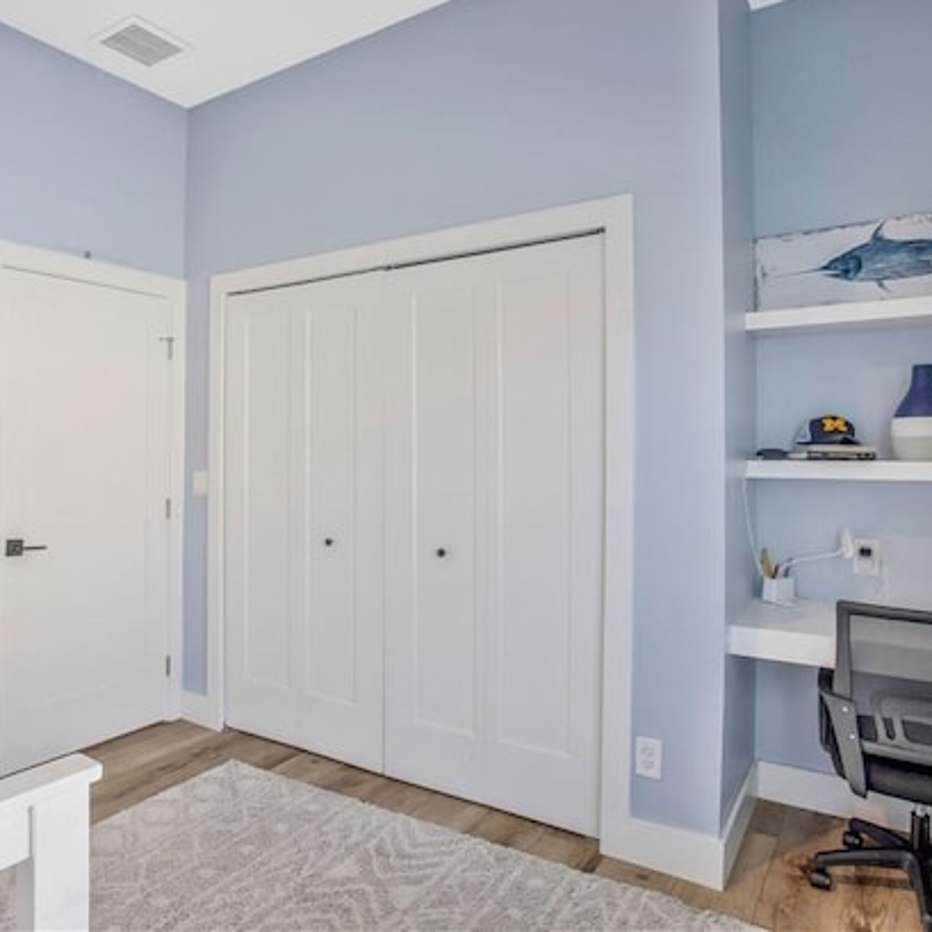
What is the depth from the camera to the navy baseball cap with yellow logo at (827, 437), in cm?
247.7
